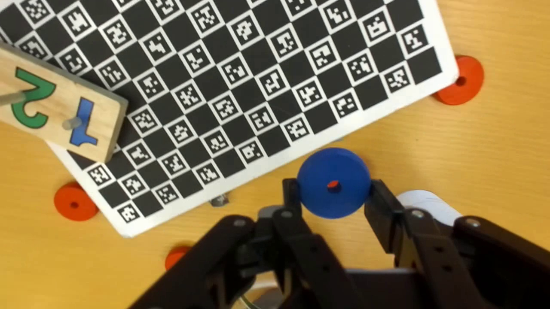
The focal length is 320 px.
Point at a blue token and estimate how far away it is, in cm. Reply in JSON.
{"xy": [333, 174], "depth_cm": 16.6}
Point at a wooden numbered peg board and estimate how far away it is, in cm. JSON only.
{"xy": [63, 98], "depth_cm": 22.2}
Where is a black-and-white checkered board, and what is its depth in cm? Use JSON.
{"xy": [251, 78], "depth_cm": 22.8}
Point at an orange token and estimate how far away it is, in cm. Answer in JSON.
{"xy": [462, 90], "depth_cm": 24.0}
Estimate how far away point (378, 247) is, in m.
0.311
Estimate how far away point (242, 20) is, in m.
0.214
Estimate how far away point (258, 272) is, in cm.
12.0
